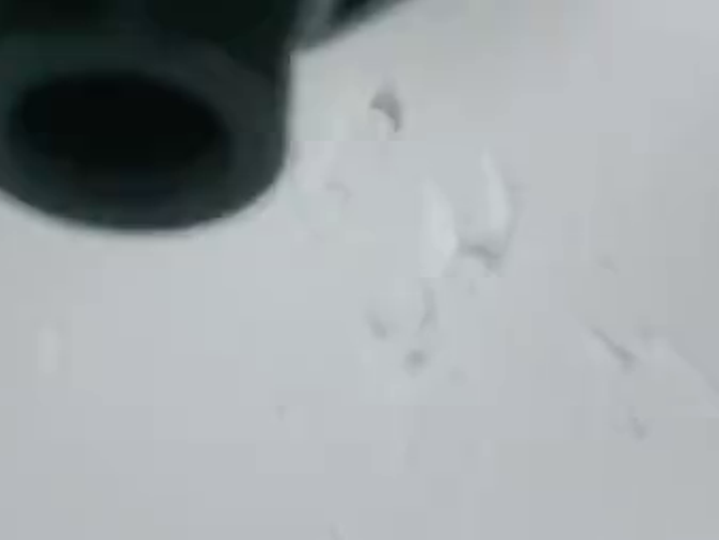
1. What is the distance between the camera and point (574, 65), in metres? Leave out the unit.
0.208
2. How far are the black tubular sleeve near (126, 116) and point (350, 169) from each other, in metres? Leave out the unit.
0.132
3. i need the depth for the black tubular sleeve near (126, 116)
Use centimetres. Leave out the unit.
8.4
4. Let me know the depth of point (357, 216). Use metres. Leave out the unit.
0.219
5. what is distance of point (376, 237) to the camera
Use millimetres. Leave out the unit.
221
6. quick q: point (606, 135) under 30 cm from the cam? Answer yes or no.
yes
